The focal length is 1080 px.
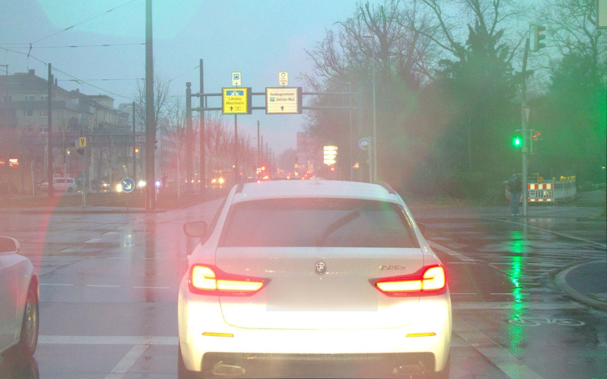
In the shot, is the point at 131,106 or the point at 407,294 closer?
the point at 407,294

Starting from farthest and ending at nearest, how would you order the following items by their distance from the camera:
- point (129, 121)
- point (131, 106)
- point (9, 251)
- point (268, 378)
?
point (129, 121)
point (131, 106)
point (9, 251)
point (268, 378)

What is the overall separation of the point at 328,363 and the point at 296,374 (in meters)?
0.20

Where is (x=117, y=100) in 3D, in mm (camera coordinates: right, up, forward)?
(-8317, 3836, 48908)

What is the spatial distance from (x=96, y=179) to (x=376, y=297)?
128 feet

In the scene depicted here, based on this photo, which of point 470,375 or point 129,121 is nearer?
point 470,375

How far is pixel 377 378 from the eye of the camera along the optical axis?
21.0 ft

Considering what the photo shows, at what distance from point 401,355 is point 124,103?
3926 centimetres

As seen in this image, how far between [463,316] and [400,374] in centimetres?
51

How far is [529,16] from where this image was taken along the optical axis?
16593mm

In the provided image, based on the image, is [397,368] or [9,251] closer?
[397,368]

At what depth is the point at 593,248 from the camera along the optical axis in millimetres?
16546

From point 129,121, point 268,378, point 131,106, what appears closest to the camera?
point 268,378

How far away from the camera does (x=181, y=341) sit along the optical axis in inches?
255

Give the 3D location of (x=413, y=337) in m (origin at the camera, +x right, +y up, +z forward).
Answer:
(0.67, -0.90, 6.42)

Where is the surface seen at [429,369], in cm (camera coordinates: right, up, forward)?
(76, -108, 641)

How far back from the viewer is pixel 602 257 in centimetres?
1648

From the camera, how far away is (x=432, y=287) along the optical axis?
21.2 ft

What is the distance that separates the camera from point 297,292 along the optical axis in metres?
6.44

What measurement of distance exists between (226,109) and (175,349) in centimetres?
6321

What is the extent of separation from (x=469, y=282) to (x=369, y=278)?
0.60 meters

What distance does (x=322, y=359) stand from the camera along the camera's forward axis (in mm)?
6354

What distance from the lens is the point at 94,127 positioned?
160 feet
